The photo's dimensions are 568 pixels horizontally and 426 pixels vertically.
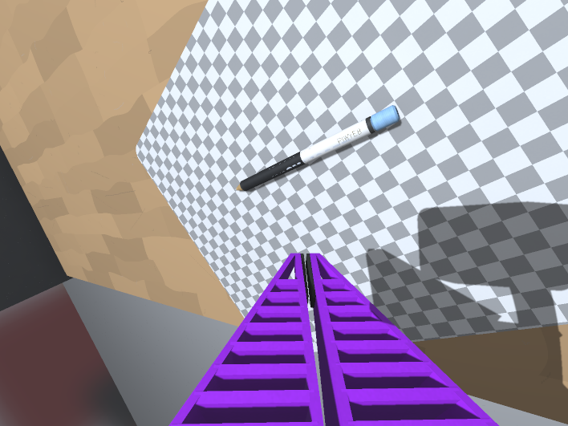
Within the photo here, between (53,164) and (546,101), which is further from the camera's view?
(53,164)

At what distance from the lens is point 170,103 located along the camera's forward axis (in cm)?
21.5

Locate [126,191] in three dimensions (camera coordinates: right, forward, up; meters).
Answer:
(-0.203, 0.307, 0.027)

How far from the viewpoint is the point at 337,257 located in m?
0.182

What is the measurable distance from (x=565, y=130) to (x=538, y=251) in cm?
5.8

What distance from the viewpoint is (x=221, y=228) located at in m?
0.237

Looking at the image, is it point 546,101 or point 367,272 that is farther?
point 367,272

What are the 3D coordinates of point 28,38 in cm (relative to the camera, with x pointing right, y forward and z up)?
(-32.2, 30.1, 22.0)

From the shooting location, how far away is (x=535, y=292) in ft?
0.419

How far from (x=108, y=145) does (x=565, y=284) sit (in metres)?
0.412

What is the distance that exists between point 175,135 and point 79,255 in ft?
1.456

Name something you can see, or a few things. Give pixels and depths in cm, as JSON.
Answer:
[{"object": "pen", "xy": [324, 147], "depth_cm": 14.9}]

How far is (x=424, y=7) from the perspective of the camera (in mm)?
113

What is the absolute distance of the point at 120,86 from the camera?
0.795 feet

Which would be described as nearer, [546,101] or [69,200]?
[546,101]

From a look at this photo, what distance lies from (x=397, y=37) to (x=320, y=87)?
0.045 meters

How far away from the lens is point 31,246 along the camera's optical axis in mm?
539

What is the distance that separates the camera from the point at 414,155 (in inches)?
5.29
